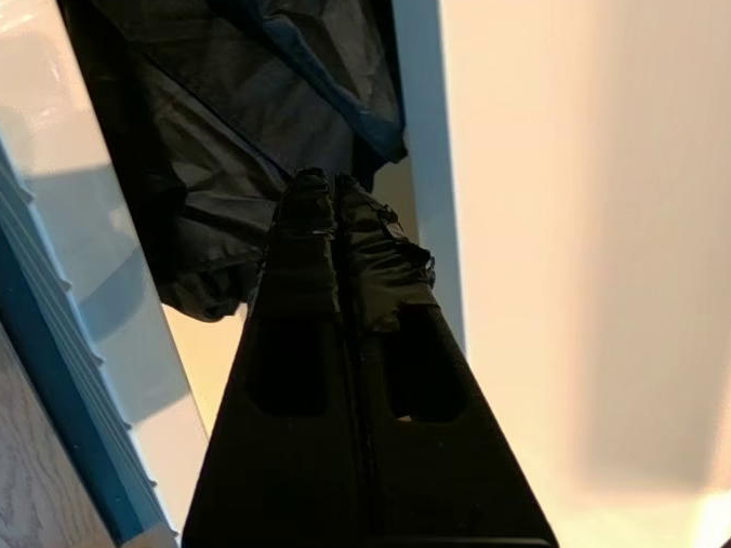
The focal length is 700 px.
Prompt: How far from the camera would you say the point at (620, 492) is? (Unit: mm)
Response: 360mm

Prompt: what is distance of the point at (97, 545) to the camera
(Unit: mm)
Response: 723mm

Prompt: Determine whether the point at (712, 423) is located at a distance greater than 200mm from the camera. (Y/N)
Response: Y

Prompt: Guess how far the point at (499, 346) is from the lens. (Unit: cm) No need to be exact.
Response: 24cm

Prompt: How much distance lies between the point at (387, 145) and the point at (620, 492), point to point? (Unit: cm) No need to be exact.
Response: 24cm

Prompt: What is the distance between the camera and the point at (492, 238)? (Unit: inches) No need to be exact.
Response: 9in

